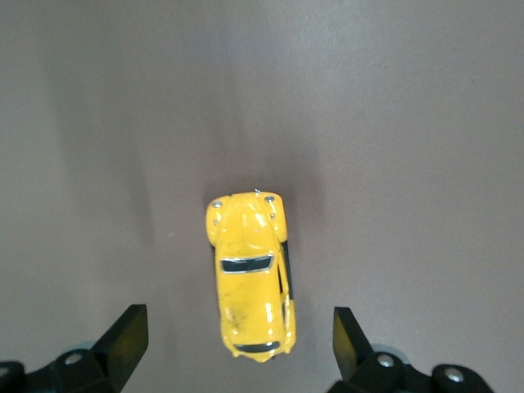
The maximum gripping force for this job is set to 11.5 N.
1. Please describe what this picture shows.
The picture shows a yellow toy car, seen from above on a plain grey surface, with two black gripper fingers at the bottom edge.
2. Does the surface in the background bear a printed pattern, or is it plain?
The surface is plain grey, with no printed pattern.
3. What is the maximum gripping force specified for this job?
11.5 N
4. Please say distance from gripper finger tip until the yellow beetle car at 250,273. A rough figure will do.
2 cm.
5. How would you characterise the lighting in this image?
The lighting is soft and somewhat dim, with faint, diffuse shadows.
